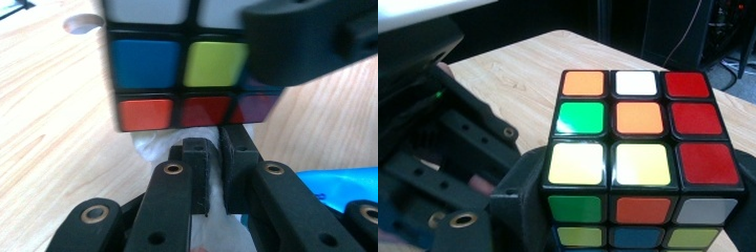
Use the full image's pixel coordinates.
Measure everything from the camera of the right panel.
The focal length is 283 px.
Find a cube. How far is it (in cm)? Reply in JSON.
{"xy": [637, 160], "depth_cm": 7.5}
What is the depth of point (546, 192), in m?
0.071
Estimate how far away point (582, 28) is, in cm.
149.6
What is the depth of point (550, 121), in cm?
35.0
